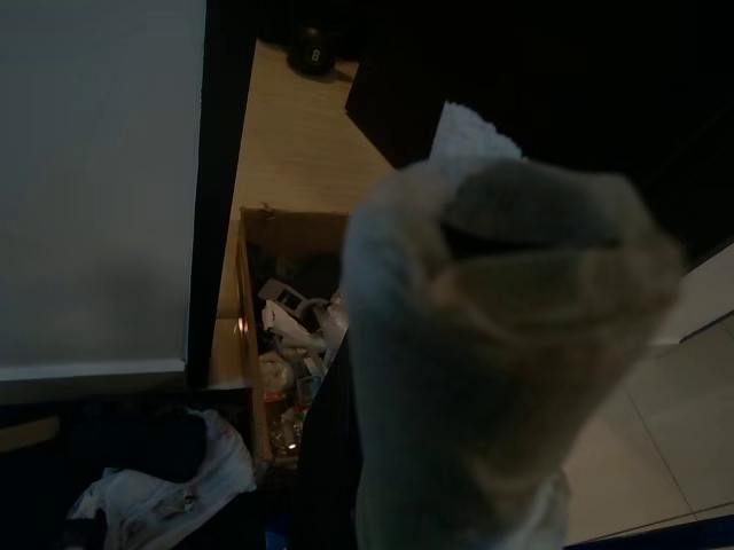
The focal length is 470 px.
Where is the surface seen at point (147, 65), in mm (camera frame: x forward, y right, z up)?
(315, -151, 140)

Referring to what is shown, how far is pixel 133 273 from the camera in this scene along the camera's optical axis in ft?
1.621

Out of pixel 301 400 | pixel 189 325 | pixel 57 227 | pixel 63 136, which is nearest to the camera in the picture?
pixel 63 136

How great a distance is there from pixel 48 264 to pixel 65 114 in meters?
0.189

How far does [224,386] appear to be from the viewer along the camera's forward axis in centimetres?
76.4

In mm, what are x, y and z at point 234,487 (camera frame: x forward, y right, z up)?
(655, -191, -304)

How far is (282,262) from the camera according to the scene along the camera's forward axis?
0.878m

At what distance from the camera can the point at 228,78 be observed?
31.3 cm

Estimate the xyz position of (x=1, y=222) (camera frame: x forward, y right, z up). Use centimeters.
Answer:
(39.7, -31.6, 4.2)

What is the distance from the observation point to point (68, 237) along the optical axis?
43.2 centimetres

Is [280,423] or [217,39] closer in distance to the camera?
[217,39]

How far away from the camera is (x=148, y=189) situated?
1.334 feet

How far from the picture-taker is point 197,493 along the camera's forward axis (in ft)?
2.101

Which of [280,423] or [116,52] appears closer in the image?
[116,52]

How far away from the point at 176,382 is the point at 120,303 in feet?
0.718

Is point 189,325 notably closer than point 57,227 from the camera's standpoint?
No

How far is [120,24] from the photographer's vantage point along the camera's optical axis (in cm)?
28.9

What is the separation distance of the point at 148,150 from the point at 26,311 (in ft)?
0.899

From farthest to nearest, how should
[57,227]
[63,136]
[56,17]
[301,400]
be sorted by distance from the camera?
[301,400]
[57,227]
[63,136]
[56,17]

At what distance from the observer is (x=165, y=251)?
48.0cm

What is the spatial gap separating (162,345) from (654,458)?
0.959 m

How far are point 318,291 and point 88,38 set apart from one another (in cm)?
61.6

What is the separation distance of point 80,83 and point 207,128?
8.4cm
